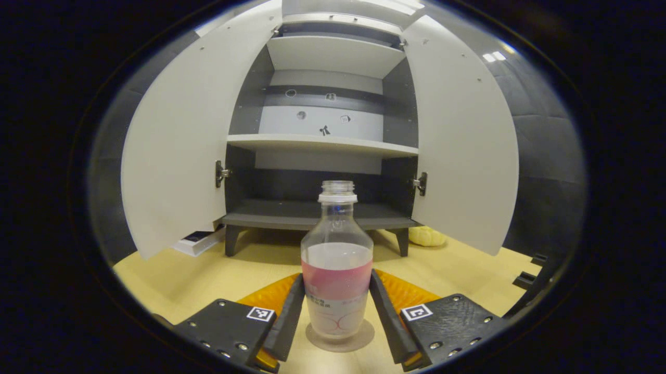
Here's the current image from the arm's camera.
Question: Judging from the image, how far is the bottle at [337, 269] from the point at [421, 88]?
A: 50.8 centimetres
B: 8.1 centimetres
C: 15.0 centimetres
D: 27.6 centimetres
Answer: A

Question: From this vantage point, how far off is the bottle at [337, 269]?
A: 38.4 centimetres
B: 10.3 centimetres
C: 19.9 centimetres
Answer: B

Question: Does the point at [463, 186] fall at a range of less than 10 centimetres from the camera?
A: Yes
B: No
Answer: B

Question: what is distance of the point at [421, 88] to the camera
A: 67.0 centimetres
B: 33.0 centimetres
Answer: B

